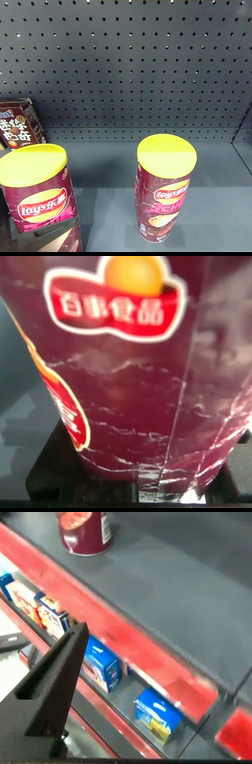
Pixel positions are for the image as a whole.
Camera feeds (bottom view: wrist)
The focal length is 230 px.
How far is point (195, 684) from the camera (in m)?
0.20
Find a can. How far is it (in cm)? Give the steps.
Position in the image: (86, 529)
Opposite edges: (59, 534), (111, 534)
Apparent size = 111 − 59 = 52 px
Real size ≈ 6.1 cm
Distance = focal length × real size ÷ apparent size = 230 × 6.1 ÷ 52 = 27.0 cm
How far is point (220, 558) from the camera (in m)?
0.31
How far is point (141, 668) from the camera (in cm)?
23.6
